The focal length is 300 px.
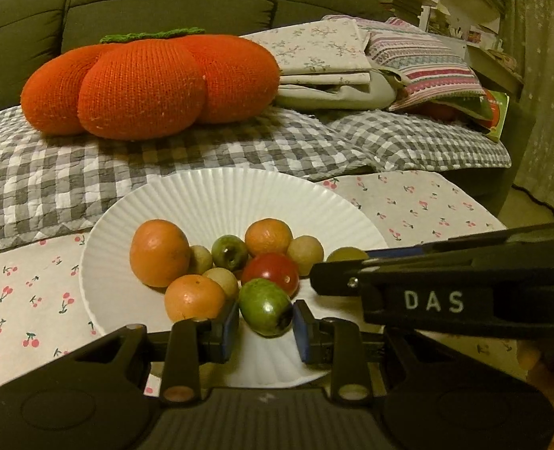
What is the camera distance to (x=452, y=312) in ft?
0.248

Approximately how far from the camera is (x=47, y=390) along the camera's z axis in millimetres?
46

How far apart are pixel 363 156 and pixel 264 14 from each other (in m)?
0.605

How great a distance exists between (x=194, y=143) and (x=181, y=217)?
4.20 inches

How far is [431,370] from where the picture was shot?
62 millimetres

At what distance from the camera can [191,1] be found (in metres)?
0.583

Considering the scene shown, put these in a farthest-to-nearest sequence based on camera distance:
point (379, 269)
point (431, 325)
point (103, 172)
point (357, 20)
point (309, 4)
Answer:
point (309, 4) → point (357, 20) → point (103, 172) → point (379, 269) → point (431, 325)

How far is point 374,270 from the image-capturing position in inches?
4.27

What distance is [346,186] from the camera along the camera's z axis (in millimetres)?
321

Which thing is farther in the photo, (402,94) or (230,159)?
(402,94)

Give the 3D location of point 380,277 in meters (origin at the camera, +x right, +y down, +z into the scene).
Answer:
(0.037, 0.019, 0.101)

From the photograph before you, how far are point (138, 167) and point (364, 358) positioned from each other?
0.262 m

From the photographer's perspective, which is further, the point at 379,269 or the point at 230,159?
the point at 230,159

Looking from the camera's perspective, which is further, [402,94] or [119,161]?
[402,94]

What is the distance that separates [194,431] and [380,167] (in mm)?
385

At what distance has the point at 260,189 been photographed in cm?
26.5

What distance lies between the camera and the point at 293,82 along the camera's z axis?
48.4 centimetres

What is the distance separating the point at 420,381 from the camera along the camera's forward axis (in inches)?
2.28

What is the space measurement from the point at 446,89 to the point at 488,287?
23.92 inches

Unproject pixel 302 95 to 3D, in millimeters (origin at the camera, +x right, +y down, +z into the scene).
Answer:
(45, -226, 484)

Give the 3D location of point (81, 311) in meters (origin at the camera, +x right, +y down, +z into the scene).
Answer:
(-0.133, 0.058, 0.165)

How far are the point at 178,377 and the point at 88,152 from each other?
0.271 metres

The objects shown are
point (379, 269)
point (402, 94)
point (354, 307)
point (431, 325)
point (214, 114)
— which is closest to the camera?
point (431, 325)
